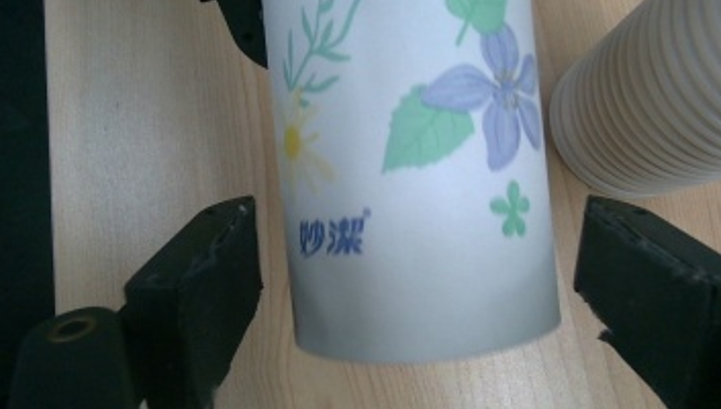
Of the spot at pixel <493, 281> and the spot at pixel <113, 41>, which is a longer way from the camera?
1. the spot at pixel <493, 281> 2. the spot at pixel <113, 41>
2. the spot at pixel <113, 41>
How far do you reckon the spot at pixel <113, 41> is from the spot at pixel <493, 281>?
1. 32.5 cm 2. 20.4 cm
2. 20.4 cm
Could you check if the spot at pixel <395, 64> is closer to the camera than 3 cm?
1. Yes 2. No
2. No
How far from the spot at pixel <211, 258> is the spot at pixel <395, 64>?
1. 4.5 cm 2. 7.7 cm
1. 4.5 cm
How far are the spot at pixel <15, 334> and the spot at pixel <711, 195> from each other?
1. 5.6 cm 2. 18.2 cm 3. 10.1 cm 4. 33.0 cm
4. 33.0 cm
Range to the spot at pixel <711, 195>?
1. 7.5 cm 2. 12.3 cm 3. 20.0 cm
3. 20.0 cm
